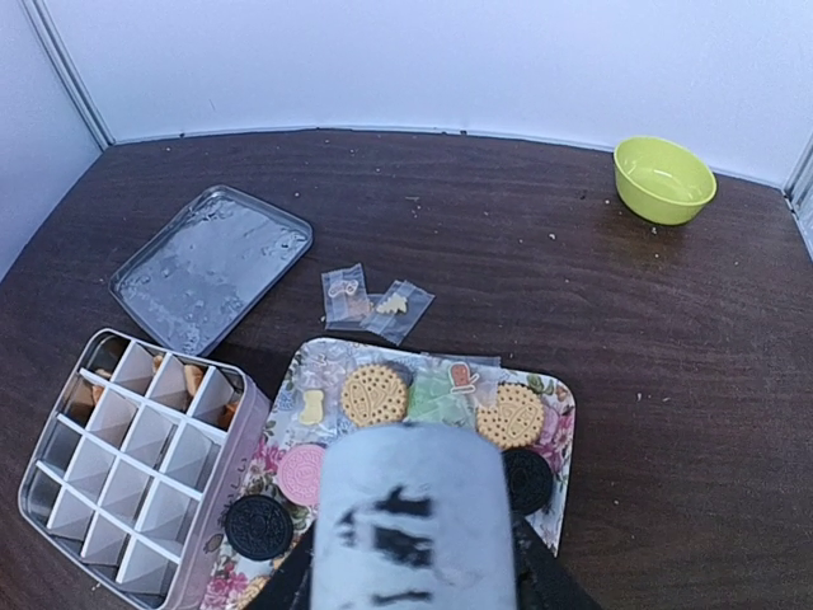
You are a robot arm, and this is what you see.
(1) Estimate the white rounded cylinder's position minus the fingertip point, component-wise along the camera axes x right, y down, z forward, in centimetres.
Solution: (-0.2, -1.8, -2.7)
